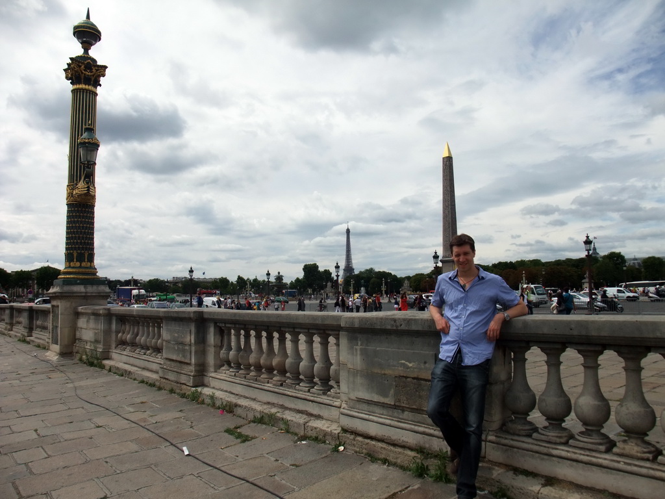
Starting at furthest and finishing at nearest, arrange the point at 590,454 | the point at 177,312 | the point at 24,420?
the point at 177,312 > the point at 24,420 > the point at 590,454

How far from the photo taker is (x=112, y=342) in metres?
10.5

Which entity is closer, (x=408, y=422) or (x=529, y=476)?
(x=529, y=476)

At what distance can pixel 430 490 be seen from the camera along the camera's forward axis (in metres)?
3.42

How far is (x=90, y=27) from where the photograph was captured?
14.2 metres

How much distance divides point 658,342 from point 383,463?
7.37 feet

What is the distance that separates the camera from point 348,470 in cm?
393

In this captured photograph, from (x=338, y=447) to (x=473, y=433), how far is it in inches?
65.5

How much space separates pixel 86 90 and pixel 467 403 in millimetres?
14456

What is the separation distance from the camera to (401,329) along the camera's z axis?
3953 mm

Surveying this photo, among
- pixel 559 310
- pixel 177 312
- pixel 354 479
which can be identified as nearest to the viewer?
pixel 354 479

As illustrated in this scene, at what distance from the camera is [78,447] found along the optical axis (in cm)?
493

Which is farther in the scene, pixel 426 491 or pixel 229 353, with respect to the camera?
pixel 229 353

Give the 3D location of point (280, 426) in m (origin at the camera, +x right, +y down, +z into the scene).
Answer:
(-0.55, 1.85, 5.12)

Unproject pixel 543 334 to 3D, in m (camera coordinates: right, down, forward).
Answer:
(1.38, 0.55, 3.20)

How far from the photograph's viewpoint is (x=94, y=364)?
10.6 meters

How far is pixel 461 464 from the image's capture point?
10.4ft

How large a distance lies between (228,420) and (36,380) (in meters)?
5.78

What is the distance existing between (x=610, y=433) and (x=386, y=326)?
2.04 m

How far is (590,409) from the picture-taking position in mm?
3078

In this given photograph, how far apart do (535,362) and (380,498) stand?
6.84m

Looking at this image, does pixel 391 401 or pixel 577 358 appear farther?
pixel 577 358

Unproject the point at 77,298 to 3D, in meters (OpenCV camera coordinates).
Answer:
(-6.59, 1.27, 12.69)
